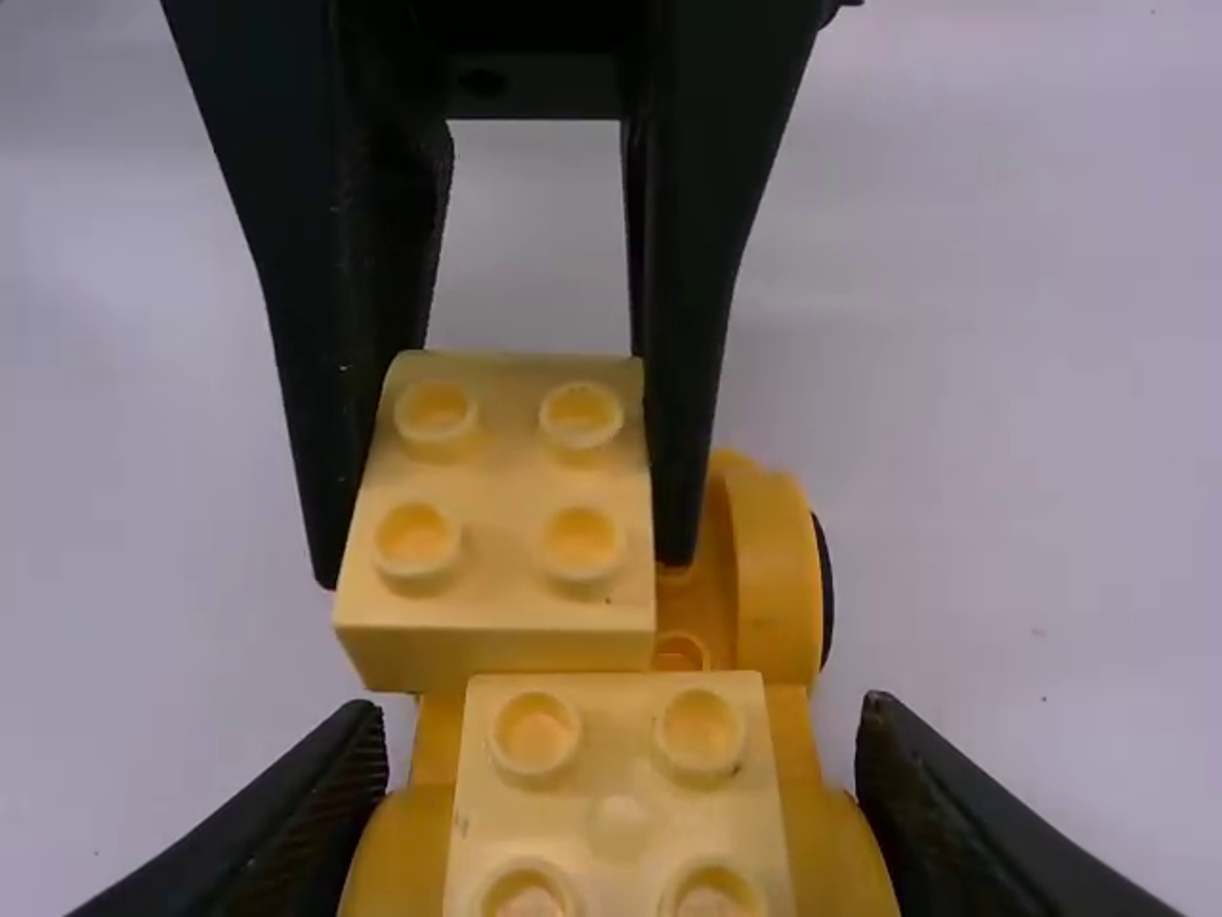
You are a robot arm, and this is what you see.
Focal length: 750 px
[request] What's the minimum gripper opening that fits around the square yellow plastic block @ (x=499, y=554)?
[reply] roughly 3.2 centimeters
